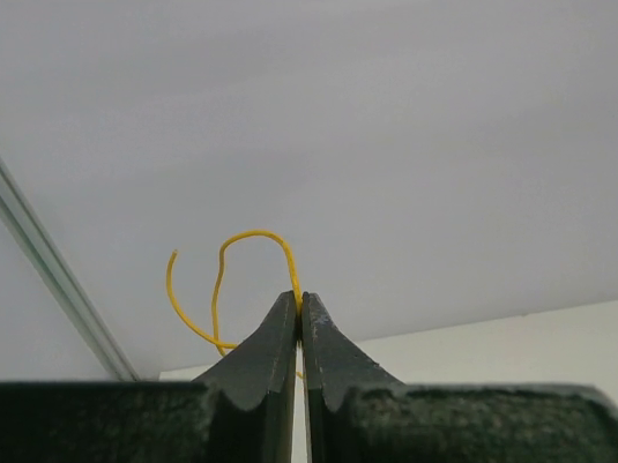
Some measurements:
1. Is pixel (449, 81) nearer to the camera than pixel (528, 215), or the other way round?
Pixel (449, 81).
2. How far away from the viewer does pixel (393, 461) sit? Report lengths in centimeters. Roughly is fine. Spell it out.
Three centimetres.
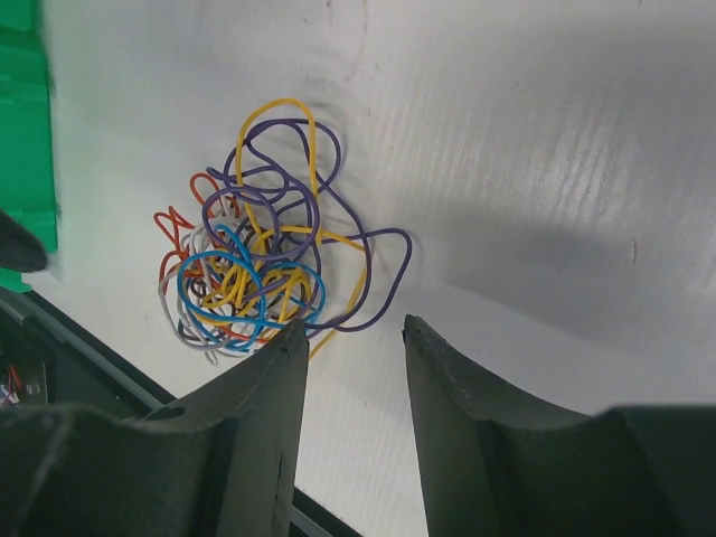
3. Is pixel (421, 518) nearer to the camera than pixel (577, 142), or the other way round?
Pixel (577, 142).
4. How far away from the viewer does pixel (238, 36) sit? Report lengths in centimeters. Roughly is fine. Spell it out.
Twenty centimetres.
